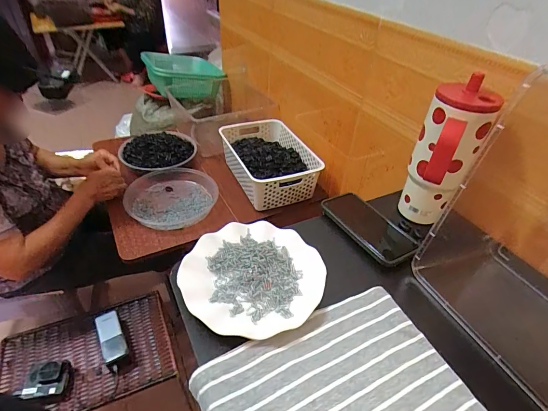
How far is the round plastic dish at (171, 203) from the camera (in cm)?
88.4
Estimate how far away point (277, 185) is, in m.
0.92
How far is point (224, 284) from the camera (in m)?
0.43
